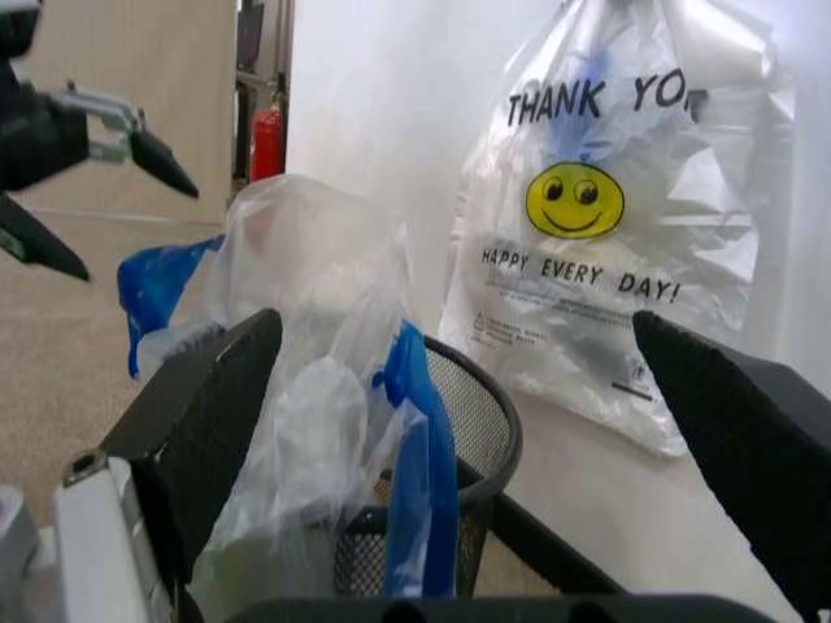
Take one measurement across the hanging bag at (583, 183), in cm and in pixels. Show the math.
Actual size ≈ 31.8 cm
Edge pixels: (480, 138), (755, 259)
Apparent size = √((755 − 480)² + (259 − 138)²) = 300 px
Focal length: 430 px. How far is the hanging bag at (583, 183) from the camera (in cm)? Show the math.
Depth = focal length × actual size ÷ apparent size = 430 × 31.8 ÷ 300 = 45.6 cm
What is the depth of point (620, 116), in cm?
41.1
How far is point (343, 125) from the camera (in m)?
0.86
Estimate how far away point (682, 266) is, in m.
0.38
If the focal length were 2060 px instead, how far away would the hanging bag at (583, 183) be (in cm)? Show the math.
Depth = focal length × actual size ÷ apparent size = 2060 × 31.8 ÷ 300 = 218.4 cm
